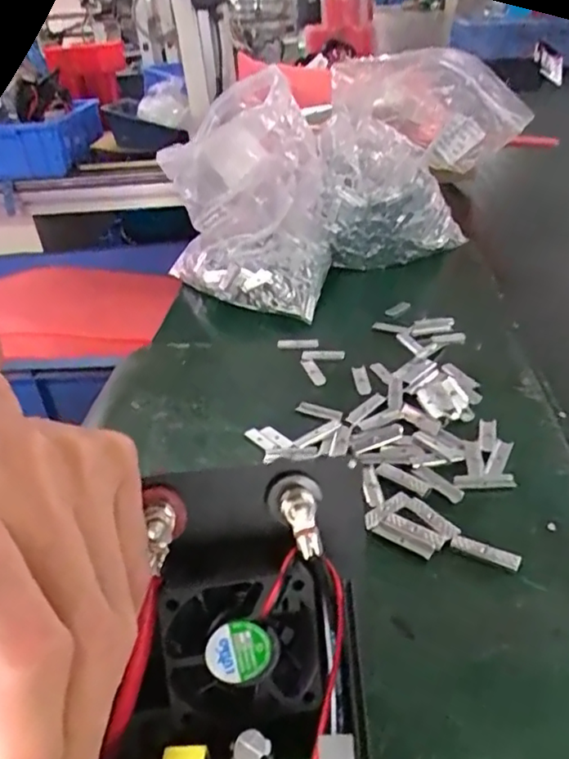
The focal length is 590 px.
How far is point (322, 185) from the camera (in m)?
0.436
